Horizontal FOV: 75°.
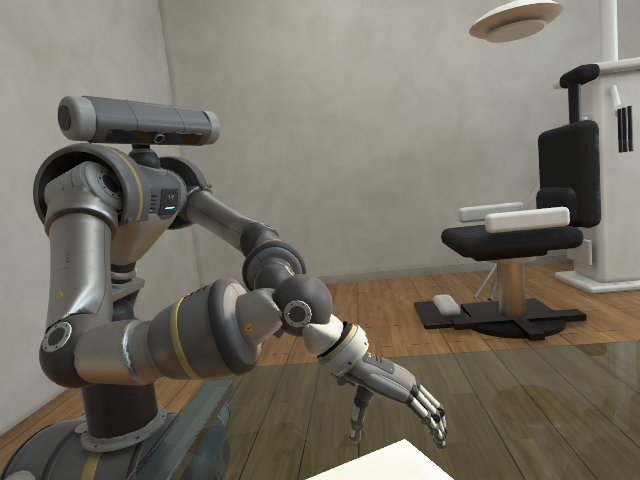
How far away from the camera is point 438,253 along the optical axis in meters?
4.79

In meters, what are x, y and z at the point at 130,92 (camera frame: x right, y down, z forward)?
(-1.769, -1.377, 3.912)

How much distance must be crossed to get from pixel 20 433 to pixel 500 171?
15.295ft

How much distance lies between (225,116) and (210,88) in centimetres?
35.3

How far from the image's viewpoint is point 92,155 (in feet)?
2.69

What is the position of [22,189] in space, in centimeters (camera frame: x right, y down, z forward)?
(-180.4, -30.6, 254.1)

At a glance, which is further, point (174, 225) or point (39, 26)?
point (39, 26)

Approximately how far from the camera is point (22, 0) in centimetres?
268.9

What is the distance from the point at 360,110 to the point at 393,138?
482 mm

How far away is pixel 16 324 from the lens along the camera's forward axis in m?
2.40

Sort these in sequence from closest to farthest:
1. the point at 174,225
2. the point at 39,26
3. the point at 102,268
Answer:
the point at 102,268, the point at 174,225, the point at 39,26

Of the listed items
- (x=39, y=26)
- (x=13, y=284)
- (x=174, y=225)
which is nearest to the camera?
(x=174, y=225)

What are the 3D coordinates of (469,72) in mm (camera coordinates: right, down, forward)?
(1610, -1804, 4513)

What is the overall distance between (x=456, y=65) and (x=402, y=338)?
312.9 centimetres

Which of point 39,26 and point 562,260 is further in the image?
point 562,260

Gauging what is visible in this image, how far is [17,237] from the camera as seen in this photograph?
2.47m

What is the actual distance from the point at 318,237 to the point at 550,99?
2914mm

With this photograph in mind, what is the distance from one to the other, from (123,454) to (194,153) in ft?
14.19

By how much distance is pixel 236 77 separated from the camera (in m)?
4.74

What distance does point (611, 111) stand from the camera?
10.950 feet

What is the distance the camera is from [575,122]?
2.71 metres

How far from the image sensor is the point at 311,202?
4845mm

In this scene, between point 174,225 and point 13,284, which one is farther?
point 13,284
